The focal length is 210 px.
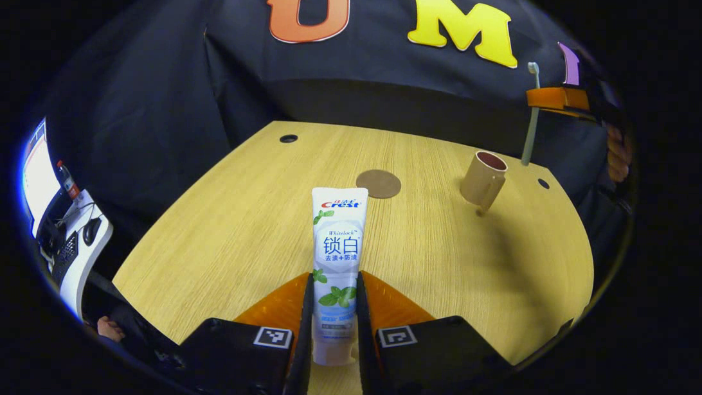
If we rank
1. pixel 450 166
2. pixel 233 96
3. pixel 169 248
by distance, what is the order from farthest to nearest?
pixel 233 96 → pixel 450 166 → pixel 169 248

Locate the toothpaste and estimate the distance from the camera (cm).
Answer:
[339,247], 13.3 cm

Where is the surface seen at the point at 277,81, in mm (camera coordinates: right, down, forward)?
(-244, -447, 553)

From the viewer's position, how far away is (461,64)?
407 mm

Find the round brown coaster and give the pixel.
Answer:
[378, 184]

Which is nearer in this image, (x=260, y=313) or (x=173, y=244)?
(x=260, y=313)

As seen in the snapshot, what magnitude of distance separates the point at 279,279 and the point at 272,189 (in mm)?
213

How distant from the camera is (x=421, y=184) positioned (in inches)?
16.58

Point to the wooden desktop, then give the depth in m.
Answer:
[236, 227], 0.310 m

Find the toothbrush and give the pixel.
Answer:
[532, 125]

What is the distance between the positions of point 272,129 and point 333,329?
0.653 m

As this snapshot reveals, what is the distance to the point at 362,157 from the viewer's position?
0.486 m

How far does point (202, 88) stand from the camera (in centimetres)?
56.4

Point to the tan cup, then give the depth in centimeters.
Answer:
(483, 179), 33.4 centimeters

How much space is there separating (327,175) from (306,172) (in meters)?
0.049

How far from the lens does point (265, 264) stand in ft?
0.870

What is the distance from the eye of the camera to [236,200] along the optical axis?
358 mm

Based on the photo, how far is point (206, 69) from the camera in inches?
20.53

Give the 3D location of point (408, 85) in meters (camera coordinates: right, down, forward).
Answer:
(0.174, -0.369, 0.495)

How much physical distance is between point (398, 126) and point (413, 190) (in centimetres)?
29.7

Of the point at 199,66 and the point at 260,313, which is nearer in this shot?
the point at 260,313

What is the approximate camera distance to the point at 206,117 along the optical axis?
63.8 cm
